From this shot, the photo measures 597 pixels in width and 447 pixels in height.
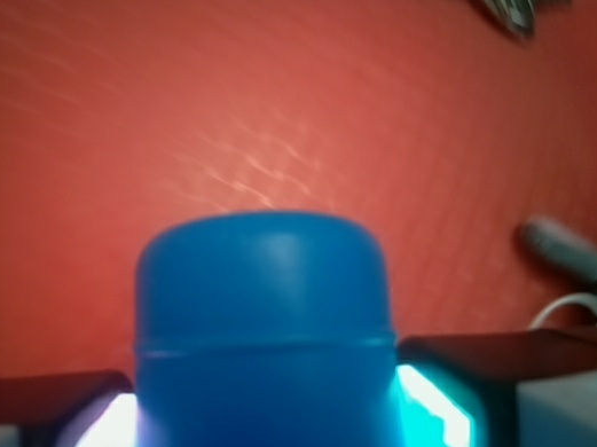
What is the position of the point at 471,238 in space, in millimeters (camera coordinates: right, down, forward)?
(54, 5, 120)

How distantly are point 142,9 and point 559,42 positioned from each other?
150 mm

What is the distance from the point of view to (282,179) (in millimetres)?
111

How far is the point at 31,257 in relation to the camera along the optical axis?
94 millimetres

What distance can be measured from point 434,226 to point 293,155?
0.05m

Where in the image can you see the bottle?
[264,352]

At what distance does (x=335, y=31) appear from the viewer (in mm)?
124

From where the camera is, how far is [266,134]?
113mm

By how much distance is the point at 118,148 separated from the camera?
0.339ft

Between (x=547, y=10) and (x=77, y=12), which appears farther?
(x=547, y=10)

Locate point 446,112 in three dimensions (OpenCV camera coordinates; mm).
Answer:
(48, -36, 127)

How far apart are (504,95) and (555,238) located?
52 millimetres

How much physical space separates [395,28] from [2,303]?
146 millimetres

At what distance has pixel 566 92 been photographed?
0.14m

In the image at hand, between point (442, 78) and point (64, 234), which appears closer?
point (64, 234)

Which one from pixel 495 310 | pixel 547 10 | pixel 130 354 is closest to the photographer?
pixel 130 354

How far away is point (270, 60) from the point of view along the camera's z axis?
0.385ft

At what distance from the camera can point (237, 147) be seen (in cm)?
11.0
